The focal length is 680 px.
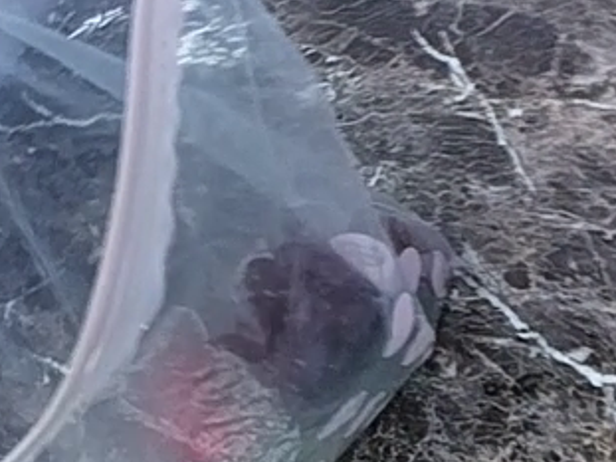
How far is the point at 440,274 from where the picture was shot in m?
0.398

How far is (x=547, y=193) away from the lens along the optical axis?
0.405 m

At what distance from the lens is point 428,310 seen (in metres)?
0.365

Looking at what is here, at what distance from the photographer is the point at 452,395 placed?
37.0cm

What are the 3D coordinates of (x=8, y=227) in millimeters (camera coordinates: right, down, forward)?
(-91, -2, 193)

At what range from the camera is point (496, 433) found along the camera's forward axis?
1.150ft

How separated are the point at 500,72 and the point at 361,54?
0.366ft

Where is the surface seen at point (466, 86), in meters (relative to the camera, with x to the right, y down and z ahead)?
(0.113, -0.100, 0.464)

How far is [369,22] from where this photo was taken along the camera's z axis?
527 millimetres

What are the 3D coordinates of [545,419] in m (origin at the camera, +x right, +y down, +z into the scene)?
(0.131, 0.099, 0.345)

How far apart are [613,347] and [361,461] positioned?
0.507 ft

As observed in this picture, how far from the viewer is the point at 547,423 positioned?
343 mm

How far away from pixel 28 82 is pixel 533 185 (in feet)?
1.048

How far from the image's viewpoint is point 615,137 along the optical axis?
40.4 centimetres

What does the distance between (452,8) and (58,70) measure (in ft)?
1.283

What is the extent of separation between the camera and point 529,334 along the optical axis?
370 mm

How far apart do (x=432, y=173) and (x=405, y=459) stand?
183mm
